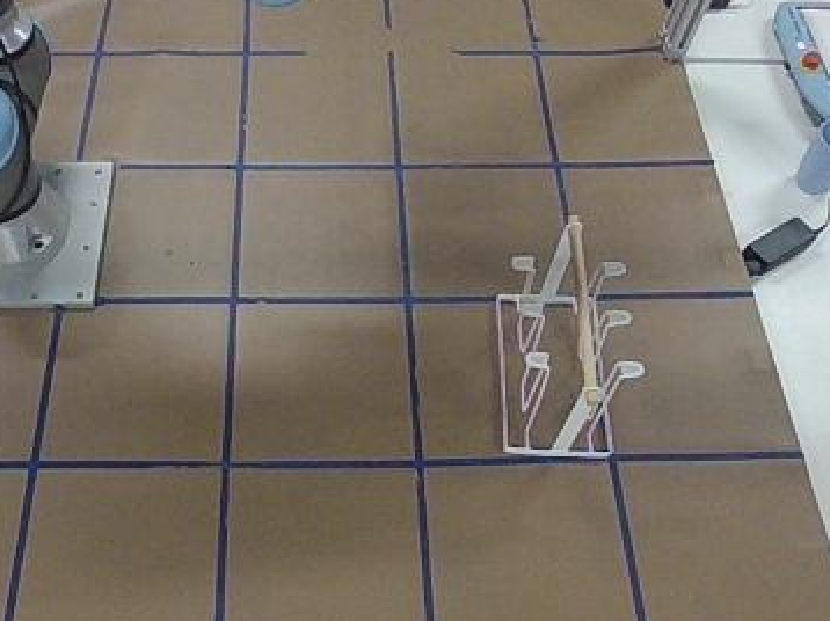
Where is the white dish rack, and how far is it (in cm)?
(562, 385), 110.7 cm
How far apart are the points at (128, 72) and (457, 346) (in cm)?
71.0
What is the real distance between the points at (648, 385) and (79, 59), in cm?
101.7
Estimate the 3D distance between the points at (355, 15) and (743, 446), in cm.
92.1
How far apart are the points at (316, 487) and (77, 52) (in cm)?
85.4
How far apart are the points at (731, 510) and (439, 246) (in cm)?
50.6
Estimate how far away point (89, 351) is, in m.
1.143
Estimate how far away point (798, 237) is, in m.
1.299
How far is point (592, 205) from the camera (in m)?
1.258
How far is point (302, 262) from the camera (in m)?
1.213
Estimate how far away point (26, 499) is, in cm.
104.1
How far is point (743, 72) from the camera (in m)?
1.501
